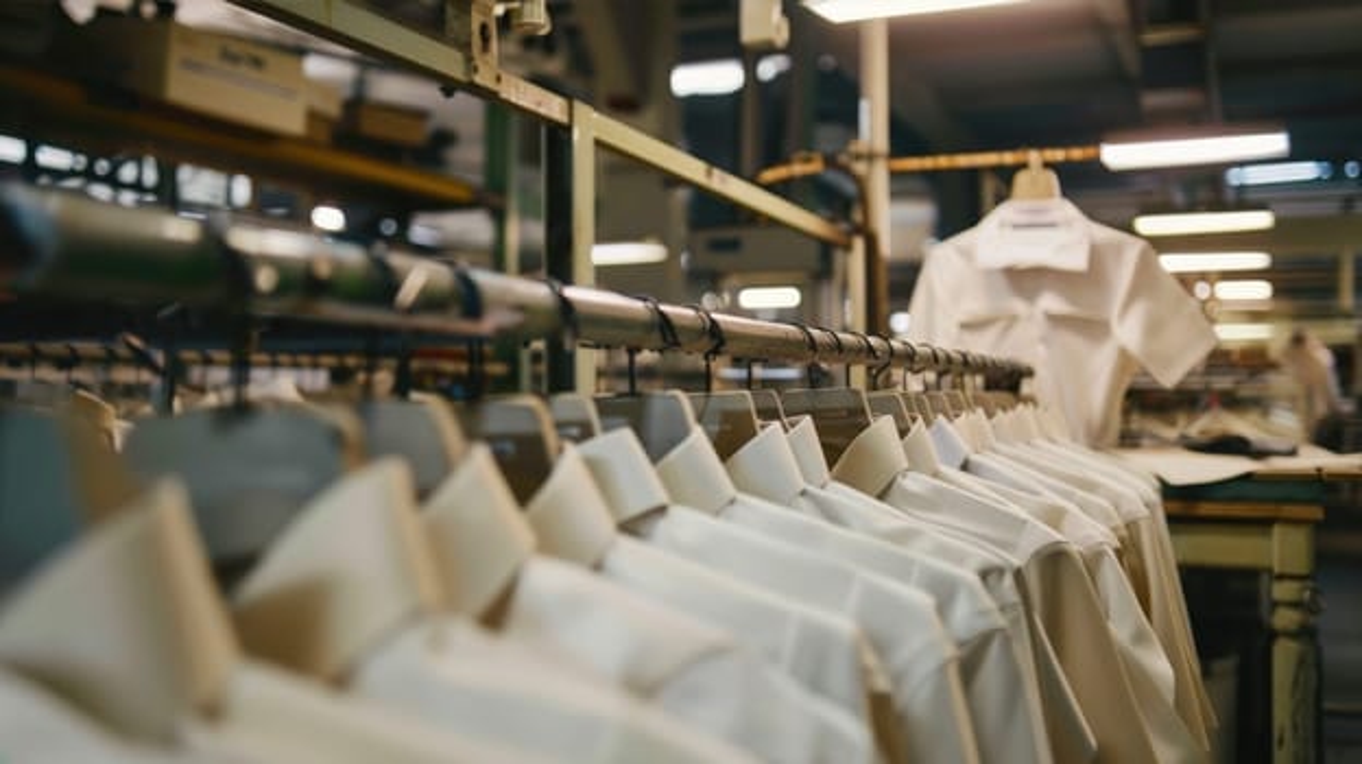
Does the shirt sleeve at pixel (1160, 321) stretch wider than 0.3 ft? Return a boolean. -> True
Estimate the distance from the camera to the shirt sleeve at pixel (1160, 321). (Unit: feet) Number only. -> 8.4
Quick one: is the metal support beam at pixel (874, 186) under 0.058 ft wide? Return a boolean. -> False
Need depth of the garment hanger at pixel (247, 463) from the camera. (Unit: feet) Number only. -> 3.7
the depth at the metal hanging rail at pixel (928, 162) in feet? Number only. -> 8.8
